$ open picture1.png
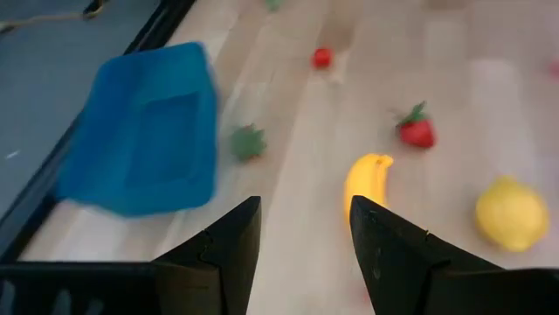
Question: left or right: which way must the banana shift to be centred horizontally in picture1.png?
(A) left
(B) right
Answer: A

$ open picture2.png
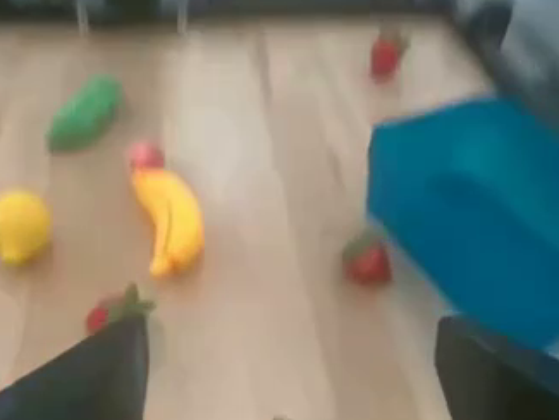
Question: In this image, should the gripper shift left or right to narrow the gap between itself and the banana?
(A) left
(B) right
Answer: A

